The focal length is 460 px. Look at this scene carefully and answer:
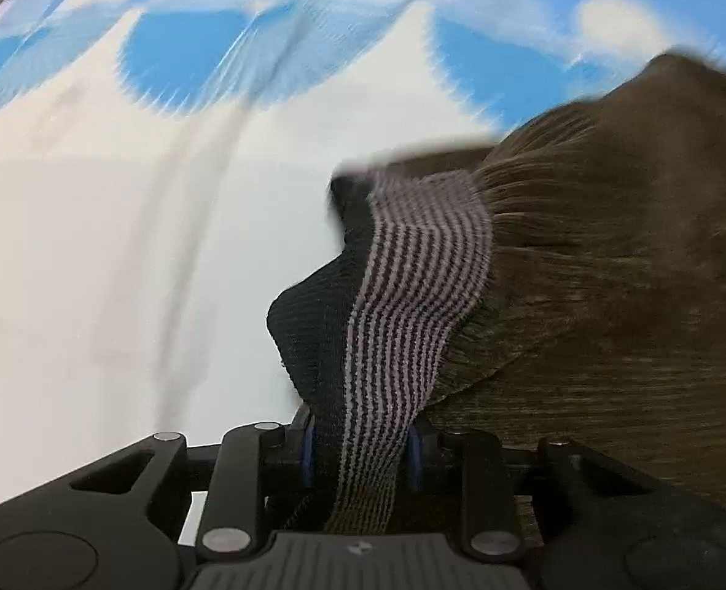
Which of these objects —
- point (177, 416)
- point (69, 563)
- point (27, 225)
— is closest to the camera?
point (69, 563)

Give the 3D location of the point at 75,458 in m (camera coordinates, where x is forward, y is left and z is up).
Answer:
(0.234, 0.182, -0.103)

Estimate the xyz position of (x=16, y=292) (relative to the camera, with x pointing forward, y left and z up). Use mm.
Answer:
(272, 261, 2)

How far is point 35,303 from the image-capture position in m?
0.269

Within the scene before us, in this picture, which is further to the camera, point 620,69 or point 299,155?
point 620,69

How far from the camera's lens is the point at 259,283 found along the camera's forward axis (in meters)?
0.276

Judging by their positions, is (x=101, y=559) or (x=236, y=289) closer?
(x=101, y=559)

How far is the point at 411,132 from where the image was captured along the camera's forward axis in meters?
0.319

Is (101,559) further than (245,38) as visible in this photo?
No

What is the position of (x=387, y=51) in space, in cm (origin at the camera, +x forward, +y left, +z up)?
(35.2, -2.1, 20.8)

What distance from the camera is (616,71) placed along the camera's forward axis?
0.364 meters

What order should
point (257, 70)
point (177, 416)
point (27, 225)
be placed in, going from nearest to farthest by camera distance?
point (177, 416) < point (27, 225) < point (257, 70)

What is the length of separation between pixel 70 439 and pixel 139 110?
10.38 inches

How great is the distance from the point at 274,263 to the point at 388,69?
0.193m

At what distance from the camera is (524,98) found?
33.9cm

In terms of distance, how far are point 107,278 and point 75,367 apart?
64 millimetres

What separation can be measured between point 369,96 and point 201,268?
0.183 meters

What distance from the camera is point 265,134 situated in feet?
1.040

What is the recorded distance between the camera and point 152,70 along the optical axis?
346 millimetres

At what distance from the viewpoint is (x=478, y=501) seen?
73 mm

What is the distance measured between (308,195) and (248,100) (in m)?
0.107

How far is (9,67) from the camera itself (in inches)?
14.29
